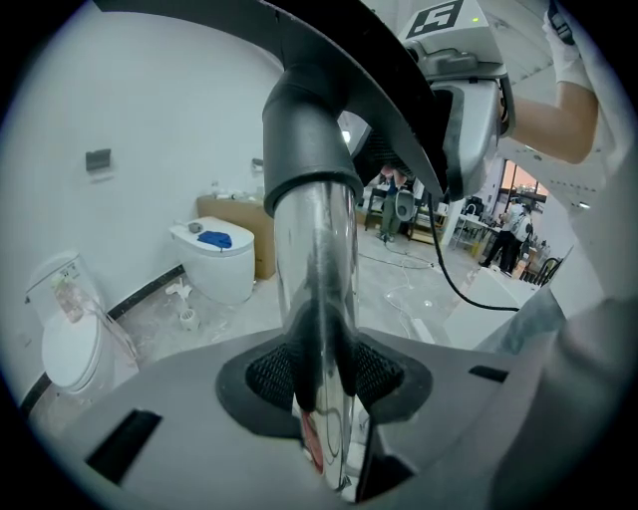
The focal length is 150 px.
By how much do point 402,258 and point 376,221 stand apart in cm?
135.2

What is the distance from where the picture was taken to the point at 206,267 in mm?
772

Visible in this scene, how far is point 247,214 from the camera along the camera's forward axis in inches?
40.67

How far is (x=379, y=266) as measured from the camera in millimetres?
1712

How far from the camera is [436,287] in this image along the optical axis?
1.426 meters

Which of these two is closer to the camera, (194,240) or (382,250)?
(194,240)

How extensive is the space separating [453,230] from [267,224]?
416.7cm

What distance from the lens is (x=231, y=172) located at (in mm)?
1409

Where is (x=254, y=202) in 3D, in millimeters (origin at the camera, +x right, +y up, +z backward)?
(-489, 370, -1027)

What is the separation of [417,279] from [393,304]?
0.639 meters

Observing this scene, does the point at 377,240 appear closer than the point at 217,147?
No

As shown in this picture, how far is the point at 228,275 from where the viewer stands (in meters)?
0.809

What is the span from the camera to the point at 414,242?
2.721 m

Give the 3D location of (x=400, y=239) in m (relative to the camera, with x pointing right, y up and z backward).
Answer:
(1.562, 0.259, -2.762)

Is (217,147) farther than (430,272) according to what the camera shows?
No

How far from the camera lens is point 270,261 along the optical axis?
122.7 centimetres

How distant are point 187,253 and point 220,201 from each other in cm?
50.1
